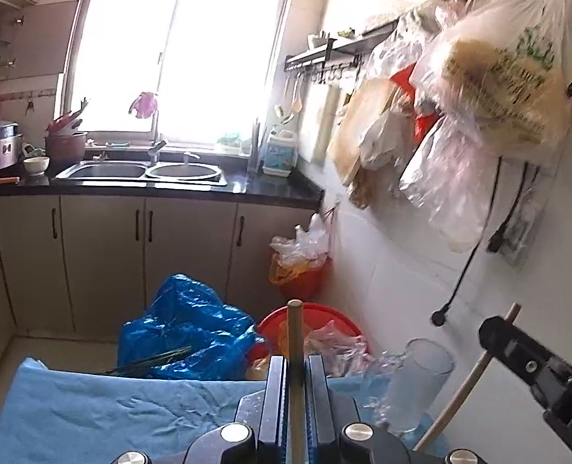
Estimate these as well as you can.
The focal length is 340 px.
[request] In terms of distance from the camera, does the spot at pixel <264, 120> exceed the blue plastic bag at pixel <185, 330>? True or false?
[reply] True
[request] In terms of distance from the camera, does the red basin at pixel <322, 319> exceed the blue cloth at pixel <81, 434>? True or false?
[reply] True
[request] In terms of distance from the camera, does the spot at pixel <531, 59> exceed the spot at pixel <123, 87>? True or false?
[reply] False
